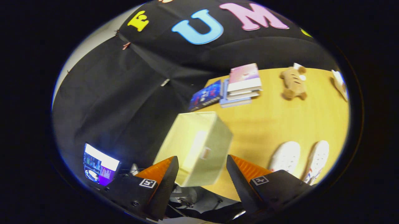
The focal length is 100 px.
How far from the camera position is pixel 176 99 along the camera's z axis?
103.2 cm

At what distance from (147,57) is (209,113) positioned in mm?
1037

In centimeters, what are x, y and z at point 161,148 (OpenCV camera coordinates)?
(-15.3, 13.8, 34.9)

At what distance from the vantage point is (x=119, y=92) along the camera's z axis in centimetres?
68.9

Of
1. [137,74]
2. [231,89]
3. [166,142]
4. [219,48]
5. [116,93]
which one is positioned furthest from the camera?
[137,74]

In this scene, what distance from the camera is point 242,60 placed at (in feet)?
1.91

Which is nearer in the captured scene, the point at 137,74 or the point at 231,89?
the point at 231,89

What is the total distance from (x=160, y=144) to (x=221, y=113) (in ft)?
2.36

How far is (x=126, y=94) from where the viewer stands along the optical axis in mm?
737

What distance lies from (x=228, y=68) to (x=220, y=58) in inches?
4.23

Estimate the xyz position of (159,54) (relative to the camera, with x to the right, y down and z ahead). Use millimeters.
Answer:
(-410, -686, 743)

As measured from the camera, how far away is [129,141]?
73.5 centimetres

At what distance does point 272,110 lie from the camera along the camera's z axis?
350 millimetres

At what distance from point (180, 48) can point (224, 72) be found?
439 millimetres

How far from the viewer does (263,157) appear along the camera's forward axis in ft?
0.90

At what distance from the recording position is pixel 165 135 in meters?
0.95

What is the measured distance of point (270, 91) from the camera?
16.29 inches

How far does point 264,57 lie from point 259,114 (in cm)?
47.5

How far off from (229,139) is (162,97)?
824 millimetres

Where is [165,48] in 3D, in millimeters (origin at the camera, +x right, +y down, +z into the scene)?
(-330, -693, 670)

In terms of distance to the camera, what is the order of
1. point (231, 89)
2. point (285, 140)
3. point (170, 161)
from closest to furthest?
point (170, 161), point (285, 140), point (231, 89)

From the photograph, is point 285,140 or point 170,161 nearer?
point 170,161
